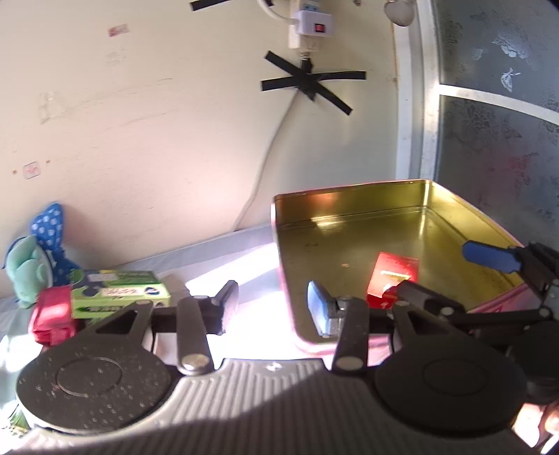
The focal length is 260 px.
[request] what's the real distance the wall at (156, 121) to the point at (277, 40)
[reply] Around 246 millimeters, point to point.
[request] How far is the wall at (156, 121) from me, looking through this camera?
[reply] The depth is 355 millimeters.
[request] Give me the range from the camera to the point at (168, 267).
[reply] Estimated at 396 millimeters.
